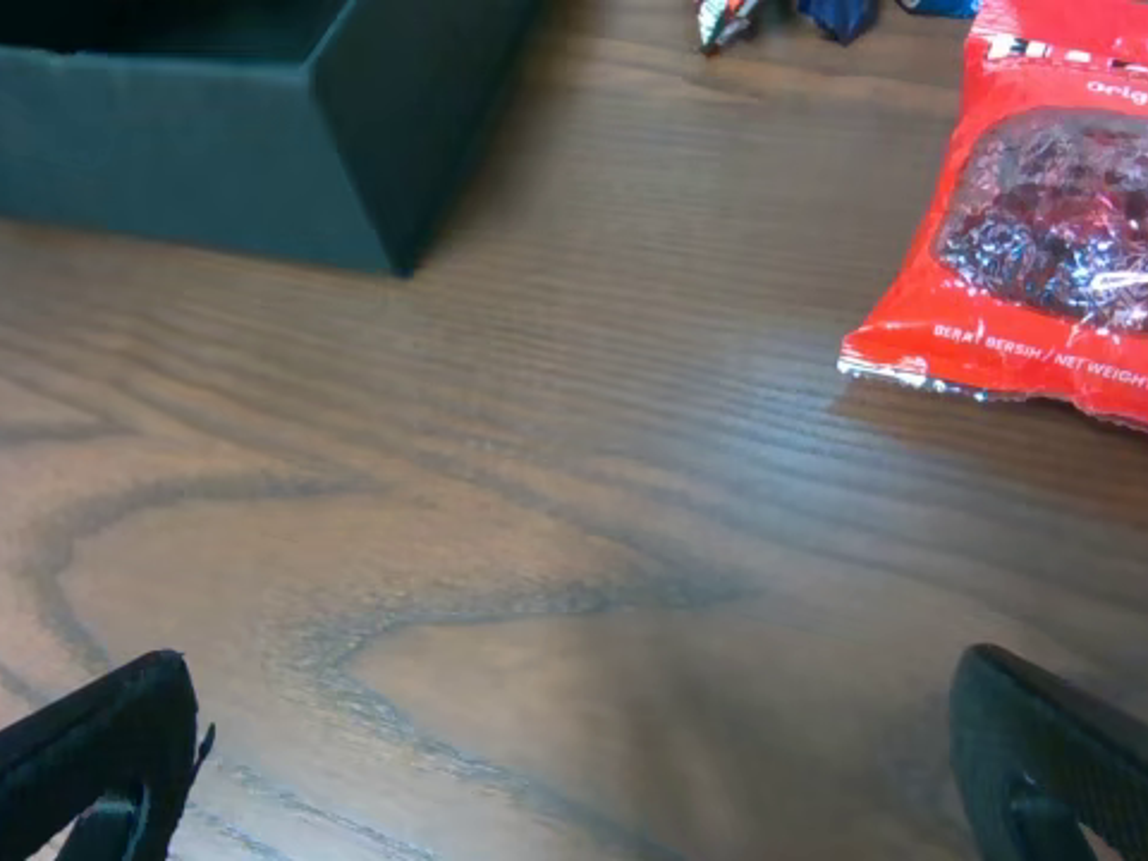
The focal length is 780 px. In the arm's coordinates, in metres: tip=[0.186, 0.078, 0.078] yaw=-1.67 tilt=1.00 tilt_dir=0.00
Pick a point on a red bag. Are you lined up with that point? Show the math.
Red bag: pixel (1110, 285)
Spot straight below the gripper: (622, 802)
Error right in the image ≈ 0.122 m
Error up in the image ≈ 0.104 m
Image right, in the arm's axes = (cos(yaw), sin(yaw)) = (cos(-1.67), sin(-1.67)) = (-0.099, -0.995)
Image up, in the arm's axes = (-sin(yaw), cos(yaw)) = (0.995, -0.099)
Move = error right * image right + error up * image up = 0.122 * (-0.099, -0.995) + 0.104 * (0.995, -0.099) = (0.091, -0.132) m
Target = tip + move = (0.186, 0.078) + (0.091, -0.132) = (0.277, -0.054) m
Distance to move = sqrt(0.091^2 + (-0.132)^2) = 0.160 m
Lined up (within 0.02 m)? 0.160 >= 0.02, so no
